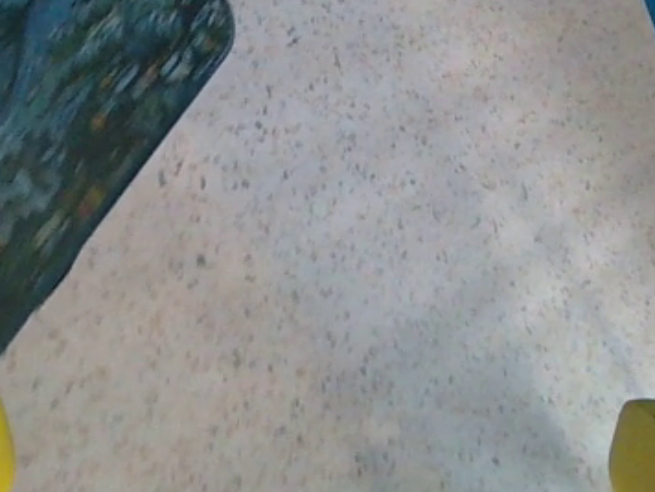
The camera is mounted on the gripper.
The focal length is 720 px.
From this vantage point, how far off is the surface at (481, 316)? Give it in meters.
about 0.342 meters

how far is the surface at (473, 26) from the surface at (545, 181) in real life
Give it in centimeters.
about 9.1 centimeters

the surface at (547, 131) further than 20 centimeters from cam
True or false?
true

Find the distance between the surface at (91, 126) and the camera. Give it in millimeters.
about 157 millimeters

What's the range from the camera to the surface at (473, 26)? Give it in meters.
about 0.366 meters

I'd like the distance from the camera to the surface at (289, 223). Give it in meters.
about 0.280 meters

